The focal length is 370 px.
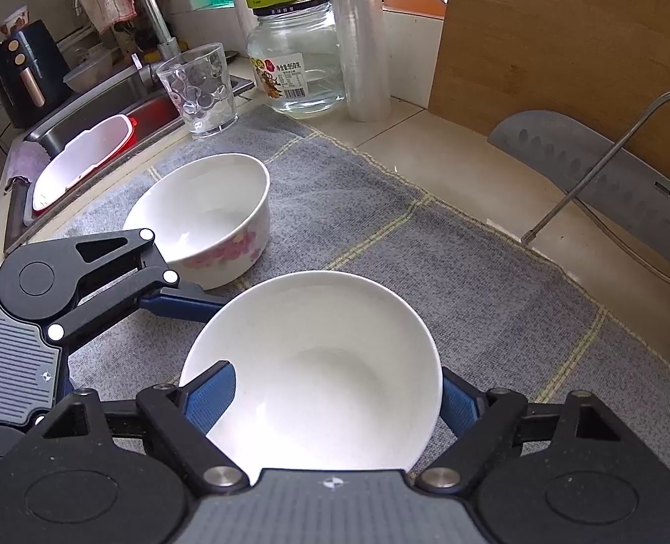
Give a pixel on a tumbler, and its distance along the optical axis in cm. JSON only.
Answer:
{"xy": [198, 90], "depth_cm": 35.2}

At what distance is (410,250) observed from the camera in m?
0.25

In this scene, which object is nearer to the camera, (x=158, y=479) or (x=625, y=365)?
(x=158, y=479)

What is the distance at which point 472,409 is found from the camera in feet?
0.32

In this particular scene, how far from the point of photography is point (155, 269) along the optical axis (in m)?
0.16

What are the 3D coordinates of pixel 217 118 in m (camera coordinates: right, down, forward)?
(-0.134, -0.177, 0.386)

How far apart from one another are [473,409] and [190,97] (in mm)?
404

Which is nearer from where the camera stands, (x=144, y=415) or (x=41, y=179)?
(x=144, y=415)

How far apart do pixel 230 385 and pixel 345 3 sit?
32.5 cm

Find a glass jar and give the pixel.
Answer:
(295, 57)

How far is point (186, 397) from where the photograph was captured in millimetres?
101

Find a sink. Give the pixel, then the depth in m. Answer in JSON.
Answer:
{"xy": [95, 108], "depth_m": 0.774}

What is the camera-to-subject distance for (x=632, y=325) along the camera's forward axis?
0.18m

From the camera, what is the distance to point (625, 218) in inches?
6.93

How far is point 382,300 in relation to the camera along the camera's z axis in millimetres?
153

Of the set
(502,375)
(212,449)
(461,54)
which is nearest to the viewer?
(212,449)

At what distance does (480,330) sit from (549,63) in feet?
0.57

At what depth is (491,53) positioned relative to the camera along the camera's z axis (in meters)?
0.20

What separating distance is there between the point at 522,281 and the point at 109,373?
28.8 cm

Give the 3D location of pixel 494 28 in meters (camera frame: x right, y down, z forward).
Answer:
(0.105, -0.162, 0.189)
